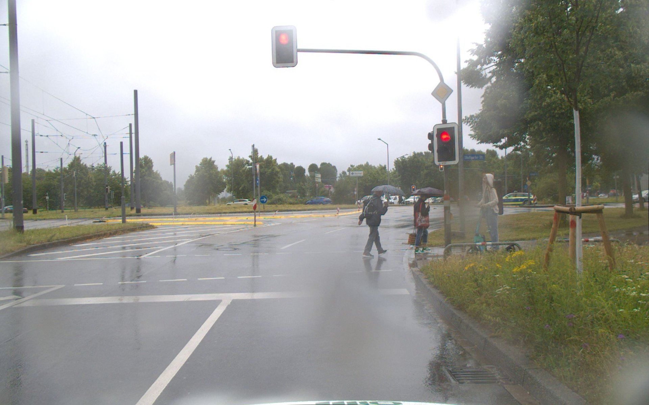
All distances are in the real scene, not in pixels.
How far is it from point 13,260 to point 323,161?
3903 centimetres

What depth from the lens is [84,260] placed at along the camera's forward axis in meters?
13.0

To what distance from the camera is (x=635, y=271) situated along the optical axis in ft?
19.5

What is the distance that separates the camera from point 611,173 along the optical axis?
3252 centimetres

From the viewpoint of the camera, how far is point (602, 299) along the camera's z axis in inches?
190

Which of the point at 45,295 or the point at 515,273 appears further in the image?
the point at 45,295

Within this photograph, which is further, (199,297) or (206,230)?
(206,230)

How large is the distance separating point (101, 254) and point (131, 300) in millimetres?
6615

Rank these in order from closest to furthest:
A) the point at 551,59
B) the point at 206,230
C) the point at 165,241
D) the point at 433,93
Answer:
the point at 551,59 → the point at 433,93 → the point at 165,241 → the point at 206,230

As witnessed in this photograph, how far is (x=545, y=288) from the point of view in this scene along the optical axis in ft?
17.2

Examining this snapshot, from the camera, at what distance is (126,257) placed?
13.3 m

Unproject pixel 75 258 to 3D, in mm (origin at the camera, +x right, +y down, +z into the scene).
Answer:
(-6206, 1364, 13296)

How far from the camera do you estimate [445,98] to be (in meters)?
13.8

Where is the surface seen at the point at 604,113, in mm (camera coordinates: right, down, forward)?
(9609, -2868, 19112)

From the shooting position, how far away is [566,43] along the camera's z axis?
20.2 ft

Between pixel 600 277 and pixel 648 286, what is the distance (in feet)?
1.36

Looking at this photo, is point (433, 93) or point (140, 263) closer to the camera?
point (140, 263)

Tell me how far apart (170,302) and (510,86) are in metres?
19.0

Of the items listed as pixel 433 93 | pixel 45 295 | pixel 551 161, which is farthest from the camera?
pixel 551 161

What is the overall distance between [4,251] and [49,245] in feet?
5.87

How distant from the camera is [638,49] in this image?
6.05 meters

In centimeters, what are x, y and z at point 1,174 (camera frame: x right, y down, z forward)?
(-2263, -165, 3766)

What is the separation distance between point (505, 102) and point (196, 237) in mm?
12366
